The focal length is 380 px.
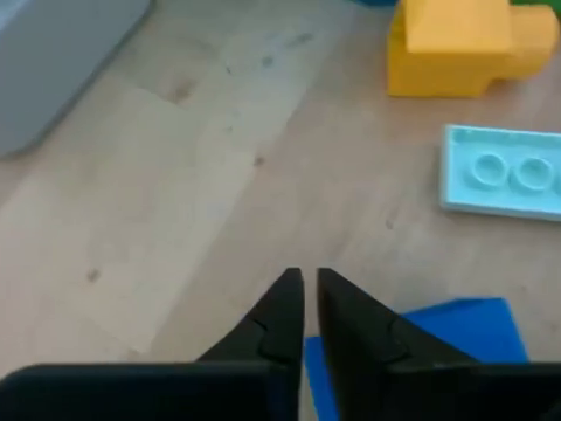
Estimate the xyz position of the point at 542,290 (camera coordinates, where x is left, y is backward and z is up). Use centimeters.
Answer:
(-9.8, -14.3, -3.0)

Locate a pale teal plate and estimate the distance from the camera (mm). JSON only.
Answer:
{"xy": [537, 176], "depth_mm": 146}

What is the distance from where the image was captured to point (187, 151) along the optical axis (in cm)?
16.7

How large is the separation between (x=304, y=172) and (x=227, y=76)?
0.195 feet

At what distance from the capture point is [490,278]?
14.5 centimetres

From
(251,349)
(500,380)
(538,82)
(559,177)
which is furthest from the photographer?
(538,82)

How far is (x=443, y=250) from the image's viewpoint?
0.490 ft

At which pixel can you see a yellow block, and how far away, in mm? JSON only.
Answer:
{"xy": [455, 47], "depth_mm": 142}

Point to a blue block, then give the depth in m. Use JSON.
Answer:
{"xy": [484, 331], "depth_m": 0.128}

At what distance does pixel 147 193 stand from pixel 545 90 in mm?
176

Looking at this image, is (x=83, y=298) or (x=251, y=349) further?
(x=83, y=298)

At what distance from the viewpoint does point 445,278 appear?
0.481 feet

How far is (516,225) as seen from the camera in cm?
15.0

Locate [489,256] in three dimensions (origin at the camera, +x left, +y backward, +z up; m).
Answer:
(-0.081, -0.148, -0.018)

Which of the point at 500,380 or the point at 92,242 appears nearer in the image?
the point at 500,380

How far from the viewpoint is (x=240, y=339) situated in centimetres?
6.5

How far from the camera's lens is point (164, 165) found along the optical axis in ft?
0.546

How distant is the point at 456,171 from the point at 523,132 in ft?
0.093

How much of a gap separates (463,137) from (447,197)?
0.026m

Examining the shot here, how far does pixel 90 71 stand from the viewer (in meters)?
0.176
